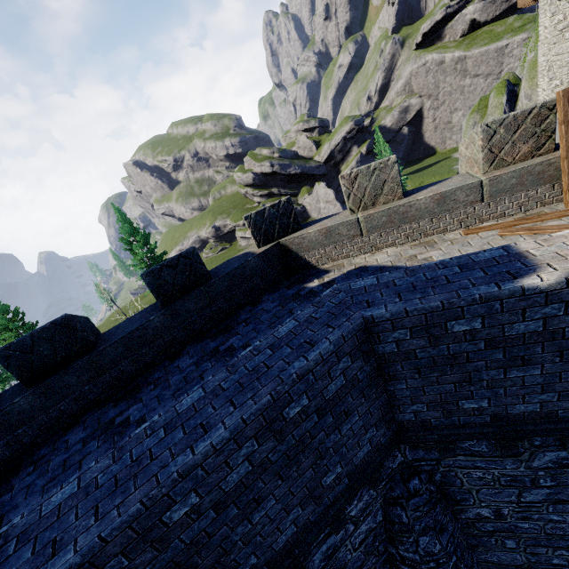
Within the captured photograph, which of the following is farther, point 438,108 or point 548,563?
point 438,108

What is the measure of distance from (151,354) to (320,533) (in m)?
4.72

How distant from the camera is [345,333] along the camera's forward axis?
3.62 m

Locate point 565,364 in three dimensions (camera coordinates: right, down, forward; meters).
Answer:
(3.54, 1.00, 3.58)

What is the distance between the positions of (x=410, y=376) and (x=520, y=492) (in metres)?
4.59

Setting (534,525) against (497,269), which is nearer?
(497,269)

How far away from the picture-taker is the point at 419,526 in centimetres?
600

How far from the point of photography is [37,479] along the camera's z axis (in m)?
4.82

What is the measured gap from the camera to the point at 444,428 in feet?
15.0

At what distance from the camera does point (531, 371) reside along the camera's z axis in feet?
12.2

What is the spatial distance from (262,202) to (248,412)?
58.3m

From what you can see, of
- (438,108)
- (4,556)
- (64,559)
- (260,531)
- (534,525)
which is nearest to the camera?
(64,559)

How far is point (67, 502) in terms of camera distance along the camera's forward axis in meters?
2.89

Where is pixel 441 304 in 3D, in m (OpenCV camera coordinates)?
(1.91, 0.24, 3.46)

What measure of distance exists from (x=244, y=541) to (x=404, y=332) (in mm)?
3235

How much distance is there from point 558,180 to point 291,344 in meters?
6.76

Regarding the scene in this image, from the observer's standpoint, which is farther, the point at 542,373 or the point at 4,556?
the point at 542,373

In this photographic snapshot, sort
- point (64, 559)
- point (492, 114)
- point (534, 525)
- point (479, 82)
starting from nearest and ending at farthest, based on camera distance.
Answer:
point (64, 559) → point (534, 525) → point (492, 114) → point (479, 82)

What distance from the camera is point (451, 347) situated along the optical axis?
3.75 metres

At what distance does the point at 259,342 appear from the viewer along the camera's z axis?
4051 millimetres

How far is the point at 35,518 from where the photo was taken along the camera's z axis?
287 cm

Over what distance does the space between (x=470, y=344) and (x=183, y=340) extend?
228 inches

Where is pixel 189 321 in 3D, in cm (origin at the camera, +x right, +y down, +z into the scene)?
(-227, 89, 682)
